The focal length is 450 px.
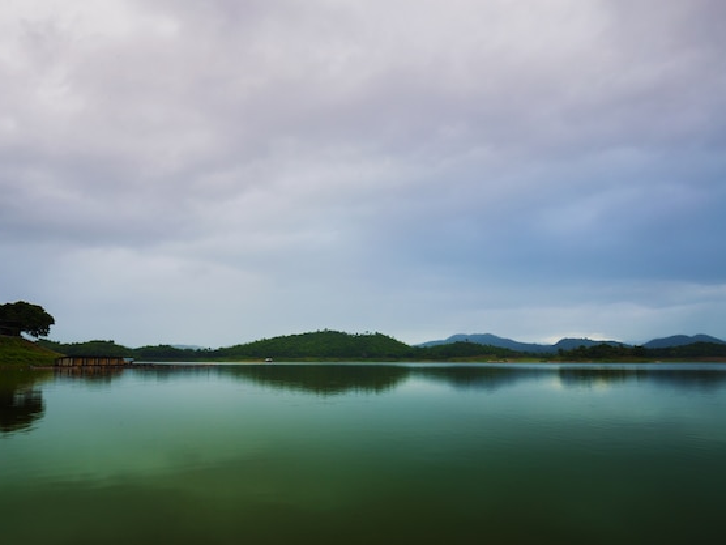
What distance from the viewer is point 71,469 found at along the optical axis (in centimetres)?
2110

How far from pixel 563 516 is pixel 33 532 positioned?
17730 mm

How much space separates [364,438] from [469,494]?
42.7ft

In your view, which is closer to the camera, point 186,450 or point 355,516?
point 355,516

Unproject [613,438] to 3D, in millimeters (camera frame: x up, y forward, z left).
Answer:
(-11582, 31514, -17332)

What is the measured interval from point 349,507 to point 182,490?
7102 mm

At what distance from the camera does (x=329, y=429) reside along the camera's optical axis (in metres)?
33.9

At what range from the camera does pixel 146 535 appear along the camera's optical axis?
13.9 metres

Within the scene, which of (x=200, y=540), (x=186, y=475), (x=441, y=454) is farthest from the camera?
(x=441, y=454)

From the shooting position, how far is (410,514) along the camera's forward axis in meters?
16.1

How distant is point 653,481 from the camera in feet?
68.8

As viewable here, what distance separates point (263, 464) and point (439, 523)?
35.8ft

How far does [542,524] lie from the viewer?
607 inches

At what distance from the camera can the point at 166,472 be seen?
2115cm

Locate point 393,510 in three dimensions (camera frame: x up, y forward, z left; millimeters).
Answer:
(-8788, 16513, -1115)

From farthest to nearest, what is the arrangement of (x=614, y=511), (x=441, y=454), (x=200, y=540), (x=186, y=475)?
(x=441, y=454) > (x=186, y=475) > (x=614, y=511) > (x=200, y=540)

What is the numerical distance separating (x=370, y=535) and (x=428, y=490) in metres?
5.36

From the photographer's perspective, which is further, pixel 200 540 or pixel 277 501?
pixel 277 501

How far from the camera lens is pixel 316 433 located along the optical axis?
105ft

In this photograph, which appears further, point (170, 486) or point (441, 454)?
point (441, 454)

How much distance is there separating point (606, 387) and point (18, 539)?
262 ft

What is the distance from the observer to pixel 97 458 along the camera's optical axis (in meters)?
23.7

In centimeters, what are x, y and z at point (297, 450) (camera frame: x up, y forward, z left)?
(-1059, 2647, 394)
